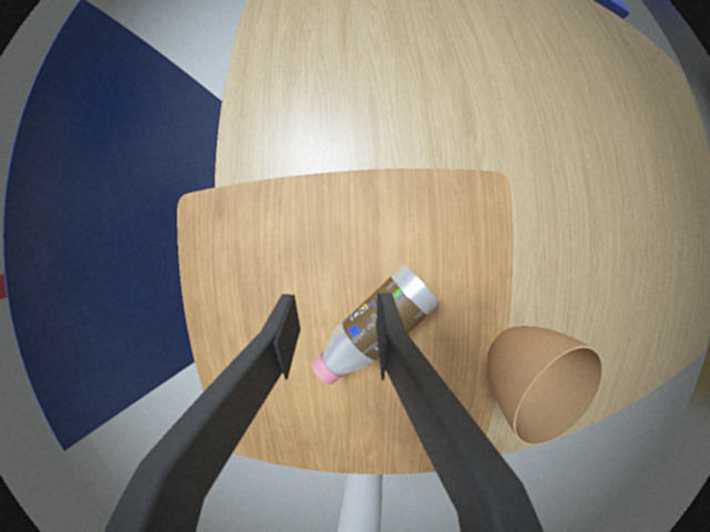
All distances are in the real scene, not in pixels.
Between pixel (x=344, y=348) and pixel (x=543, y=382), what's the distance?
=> ~214 mm
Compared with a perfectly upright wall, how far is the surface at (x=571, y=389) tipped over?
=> ~4 deg
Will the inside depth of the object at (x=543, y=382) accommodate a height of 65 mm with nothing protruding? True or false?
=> true
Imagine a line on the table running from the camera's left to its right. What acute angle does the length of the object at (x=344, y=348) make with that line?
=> ~45 deg
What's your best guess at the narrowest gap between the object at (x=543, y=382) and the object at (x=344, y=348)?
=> ~75 mm
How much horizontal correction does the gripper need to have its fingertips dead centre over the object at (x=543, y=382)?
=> ~188 mm
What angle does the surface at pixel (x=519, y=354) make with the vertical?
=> ~5 deg
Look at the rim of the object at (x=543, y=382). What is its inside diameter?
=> ~90 mm
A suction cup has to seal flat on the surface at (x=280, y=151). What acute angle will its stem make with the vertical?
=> ~0 deg
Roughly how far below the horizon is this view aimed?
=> ~82 deg
